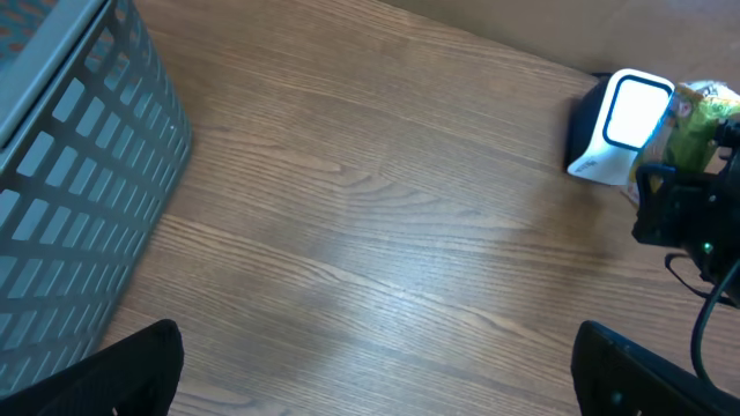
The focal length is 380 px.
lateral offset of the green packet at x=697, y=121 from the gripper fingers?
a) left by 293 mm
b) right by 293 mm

b) right by 293 mm

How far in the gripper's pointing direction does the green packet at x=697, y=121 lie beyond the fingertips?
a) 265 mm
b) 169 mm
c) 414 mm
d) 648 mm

a) 265 mm

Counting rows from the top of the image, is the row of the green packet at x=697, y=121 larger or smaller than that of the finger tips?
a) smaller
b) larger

a) smaller

